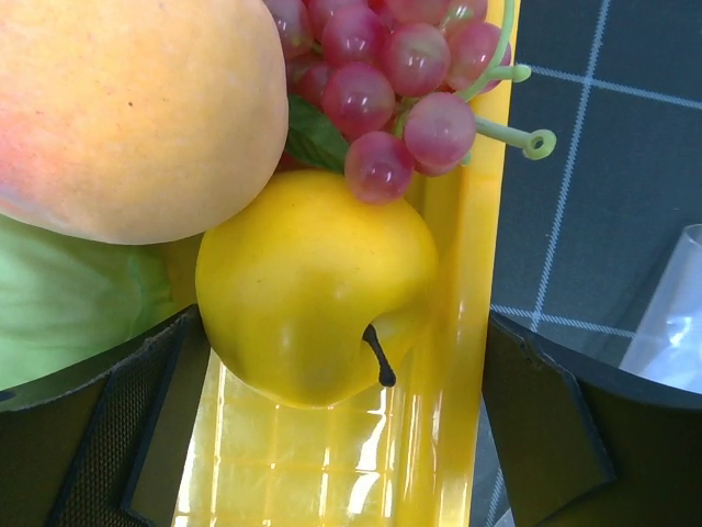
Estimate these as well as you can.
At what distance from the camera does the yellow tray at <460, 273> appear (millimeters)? 130 millimeters
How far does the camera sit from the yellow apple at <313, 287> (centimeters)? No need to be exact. 11 centimeters
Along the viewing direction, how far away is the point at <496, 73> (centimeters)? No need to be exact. 11 centimeters
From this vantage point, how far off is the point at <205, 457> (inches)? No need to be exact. 7 inches
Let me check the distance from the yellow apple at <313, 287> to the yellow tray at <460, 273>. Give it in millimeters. 48 millimeters
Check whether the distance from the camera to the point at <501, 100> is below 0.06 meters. no
